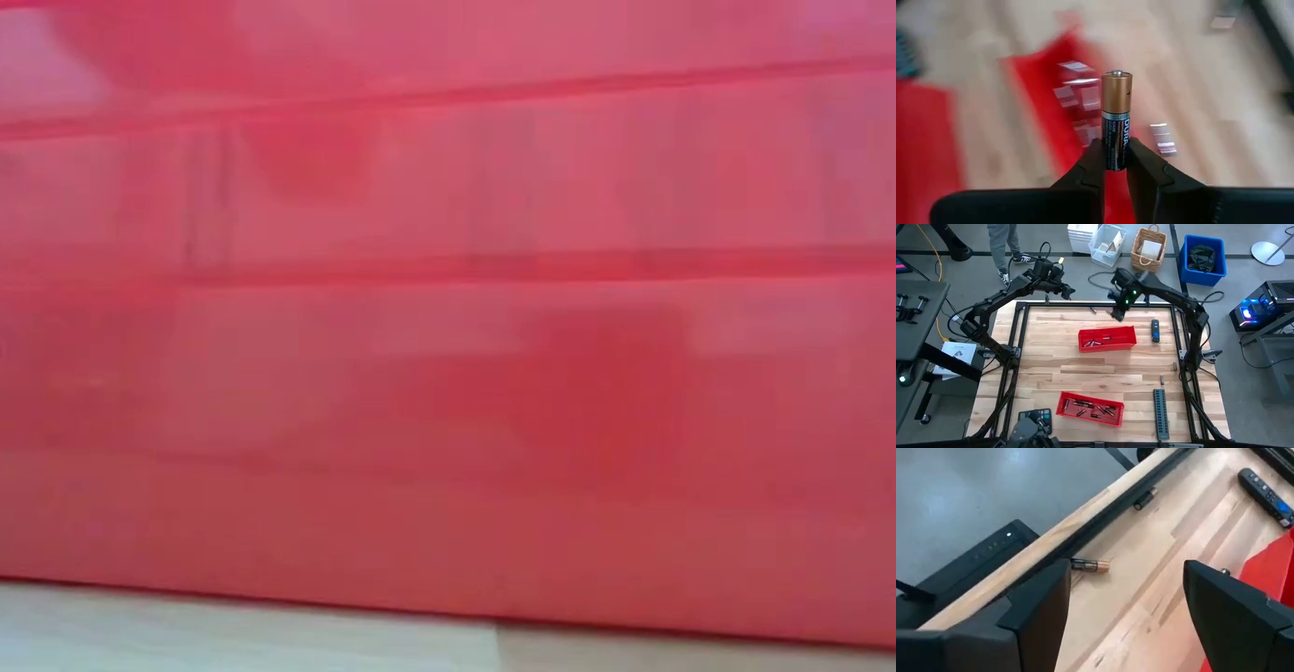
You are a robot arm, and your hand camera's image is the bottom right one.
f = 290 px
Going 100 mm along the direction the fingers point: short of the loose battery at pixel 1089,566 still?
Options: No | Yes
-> Yes
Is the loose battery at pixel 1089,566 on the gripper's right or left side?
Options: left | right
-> left
